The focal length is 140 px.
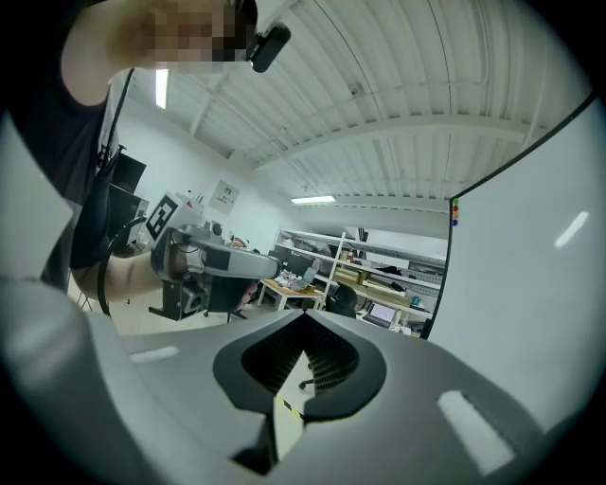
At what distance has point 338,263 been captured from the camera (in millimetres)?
2578

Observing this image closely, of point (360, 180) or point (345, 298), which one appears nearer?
point (345, 298)

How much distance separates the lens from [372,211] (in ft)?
9.887

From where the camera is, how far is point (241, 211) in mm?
2814

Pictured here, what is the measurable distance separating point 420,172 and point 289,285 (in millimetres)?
2561

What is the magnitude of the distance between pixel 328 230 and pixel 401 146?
123.65 inches

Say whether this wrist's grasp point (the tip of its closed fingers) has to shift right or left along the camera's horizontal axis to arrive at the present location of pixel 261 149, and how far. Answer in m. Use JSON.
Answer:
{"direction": "left", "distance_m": 0.811}

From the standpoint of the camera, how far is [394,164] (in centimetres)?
166.9

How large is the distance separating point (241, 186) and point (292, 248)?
69.64 inches

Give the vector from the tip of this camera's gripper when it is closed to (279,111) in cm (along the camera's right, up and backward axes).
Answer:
(-33.2, 171.7, -131.3)

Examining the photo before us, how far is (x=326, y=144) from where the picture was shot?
1587 millimetres

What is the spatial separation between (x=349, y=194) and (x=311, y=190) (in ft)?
2.964

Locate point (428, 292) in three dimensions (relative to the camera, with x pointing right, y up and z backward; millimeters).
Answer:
(2775, -1132, -2580)

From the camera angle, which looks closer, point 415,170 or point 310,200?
point 415,170

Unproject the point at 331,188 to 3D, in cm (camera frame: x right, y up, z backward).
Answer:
(53.4, 115.2, -288.4)

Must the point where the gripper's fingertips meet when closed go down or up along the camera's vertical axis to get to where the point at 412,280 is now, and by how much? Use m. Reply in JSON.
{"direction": "down", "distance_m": 0.495}

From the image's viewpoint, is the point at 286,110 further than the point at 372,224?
No

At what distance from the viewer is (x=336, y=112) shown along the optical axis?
125.9 cm

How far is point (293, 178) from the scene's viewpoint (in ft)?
9.617

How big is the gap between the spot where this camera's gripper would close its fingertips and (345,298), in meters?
1.100

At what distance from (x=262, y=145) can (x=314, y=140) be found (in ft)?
3.387

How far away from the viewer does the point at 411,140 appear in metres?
1.208

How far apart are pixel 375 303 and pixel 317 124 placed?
2.545m

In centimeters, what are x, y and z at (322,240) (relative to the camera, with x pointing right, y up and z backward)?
(35.2, 5.4, -315.5)

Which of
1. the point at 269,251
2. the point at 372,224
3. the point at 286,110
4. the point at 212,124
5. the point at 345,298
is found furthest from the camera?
the point at 269,251

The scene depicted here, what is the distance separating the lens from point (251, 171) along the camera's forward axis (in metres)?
2.806

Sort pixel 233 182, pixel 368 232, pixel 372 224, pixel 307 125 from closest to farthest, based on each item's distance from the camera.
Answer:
pixel 307 125 → pixel 233 182 → pixel 372 224 → pixel 368 232
